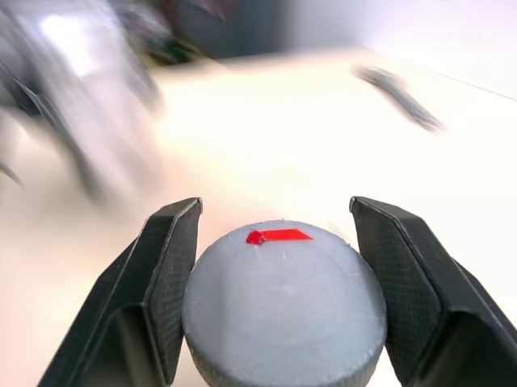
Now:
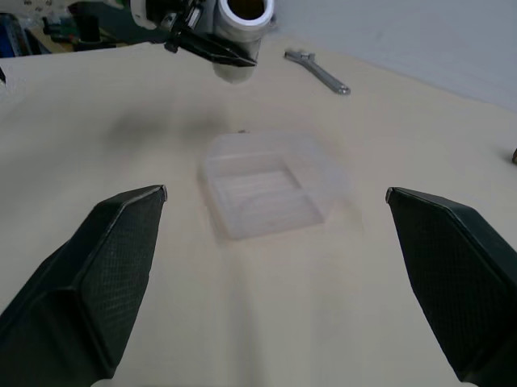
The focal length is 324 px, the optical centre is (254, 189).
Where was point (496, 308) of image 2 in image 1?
on the gripper
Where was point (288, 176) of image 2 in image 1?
hidden
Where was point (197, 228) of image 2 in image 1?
hidden
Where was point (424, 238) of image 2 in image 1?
on the gripper
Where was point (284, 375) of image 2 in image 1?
out of view
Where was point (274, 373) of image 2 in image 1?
out of view
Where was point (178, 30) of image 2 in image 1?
moved
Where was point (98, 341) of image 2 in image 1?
on the gripper
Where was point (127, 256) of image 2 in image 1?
on the gripper
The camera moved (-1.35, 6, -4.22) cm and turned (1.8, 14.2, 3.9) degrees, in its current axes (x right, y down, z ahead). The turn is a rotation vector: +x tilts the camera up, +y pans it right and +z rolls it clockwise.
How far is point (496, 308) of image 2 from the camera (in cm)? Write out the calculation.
Same point in image 1: it moves with the camera, so can't triangulate
Depth ≈ 5.8 cm
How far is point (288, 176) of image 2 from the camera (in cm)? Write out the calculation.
Same point in image 1: hidden, so can't triangulate
Depth ≈ 35.3 cm
